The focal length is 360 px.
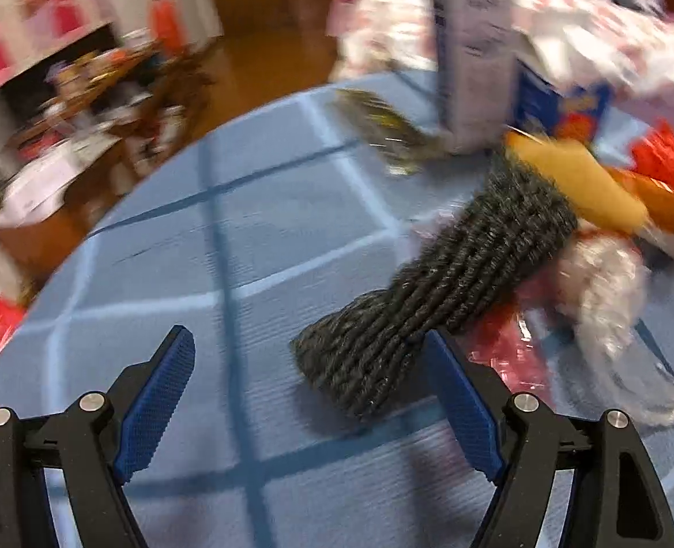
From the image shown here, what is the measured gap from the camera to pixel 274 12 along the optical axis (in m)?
2.811

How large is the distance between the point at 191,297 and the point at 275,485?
11.6 centimetres

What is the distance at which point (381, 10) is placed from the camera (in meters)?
0.894

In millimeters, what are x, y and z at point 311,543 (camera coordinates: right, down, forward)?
(-7, 110, 114)

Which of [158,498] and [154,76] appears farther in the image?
[154,76]

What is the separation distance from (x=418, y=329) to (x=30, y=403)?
0.199 meters

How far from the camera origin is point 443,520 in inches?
4.47

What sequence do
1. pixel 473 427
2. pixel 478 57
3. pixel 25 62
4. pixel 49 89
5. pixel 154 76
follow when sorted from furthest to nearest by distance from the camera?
pixel 154 76, pixel 49 89, pixel 25 62, pixel 478 57, pixel 473 427

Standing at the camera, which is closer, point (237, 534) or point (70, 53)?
point (237, 534)

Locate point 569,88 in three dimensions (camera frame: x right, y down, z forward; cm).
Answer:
(15.5, -11.3, 17.1)

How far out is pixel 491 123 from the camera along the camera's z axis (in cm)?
22.6

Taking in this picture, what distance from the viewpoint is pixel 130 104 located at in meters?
1.179

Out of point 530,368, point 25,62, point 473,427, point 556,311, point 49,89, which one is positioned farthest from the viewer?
point 49,89

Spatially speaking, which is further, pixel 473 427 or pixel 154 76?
pixel 154 76

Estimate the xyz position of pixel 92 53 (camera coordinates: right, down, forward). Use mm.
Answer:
(-992, -883, 986)

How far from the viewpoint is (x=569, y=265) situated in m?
0.138

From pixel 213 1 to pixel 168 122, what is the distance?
97.88 inches

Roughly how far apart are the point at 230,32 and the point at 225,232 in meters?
3.857

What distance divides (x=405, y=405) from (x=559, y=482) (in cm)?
8.2

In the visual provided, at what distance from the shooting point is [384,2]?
2.996 feet

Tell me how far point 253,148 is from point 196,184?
0.058 meters

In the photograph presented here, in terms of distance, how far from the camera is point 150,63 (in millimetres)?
1328

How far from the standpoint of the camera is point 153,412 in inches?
3.09
